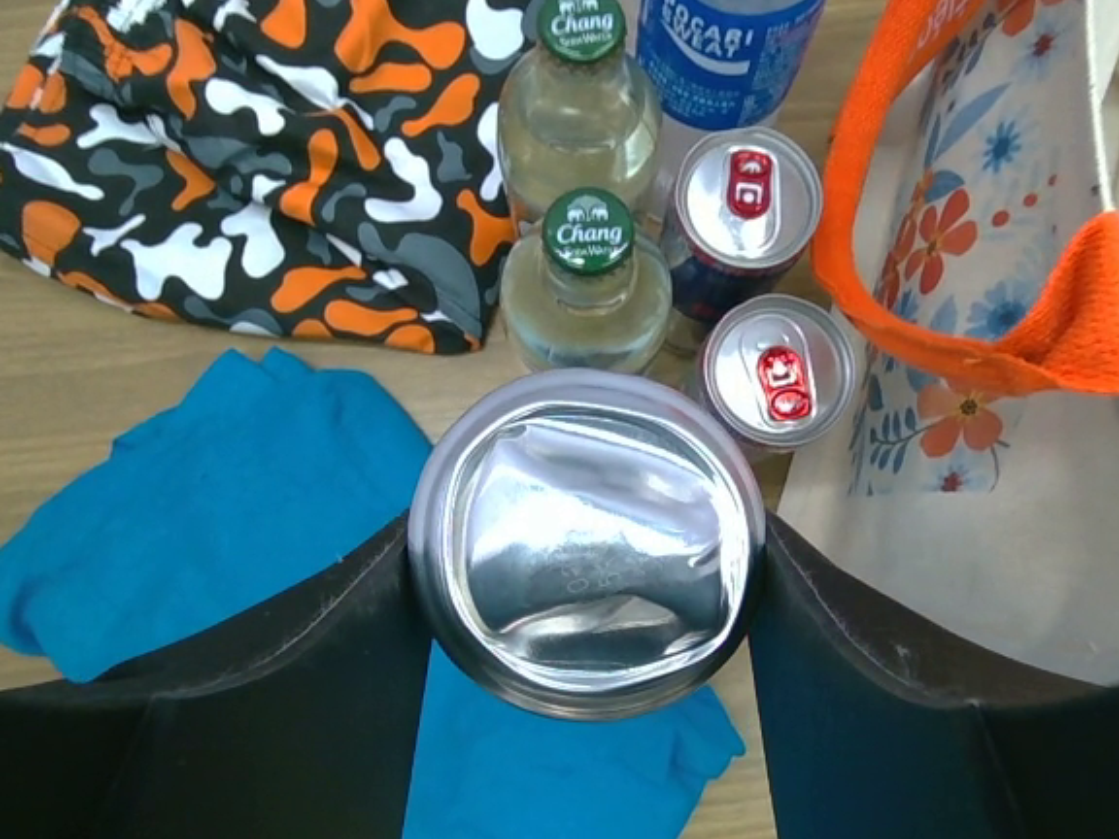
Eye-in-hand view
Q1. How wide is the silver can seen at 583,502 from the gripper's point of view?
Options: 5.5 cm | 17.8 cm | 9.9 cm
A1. 5.5 cm

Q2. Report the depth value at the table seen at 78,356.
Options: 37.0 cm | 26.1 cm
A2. 37.0 cm

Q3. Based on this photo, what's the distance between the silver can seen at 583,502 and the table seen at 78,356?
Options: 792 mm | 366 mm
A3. 366 mm

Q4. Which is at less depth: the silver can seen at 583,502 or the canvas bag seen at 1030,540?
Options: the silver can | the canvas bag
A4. the silver can

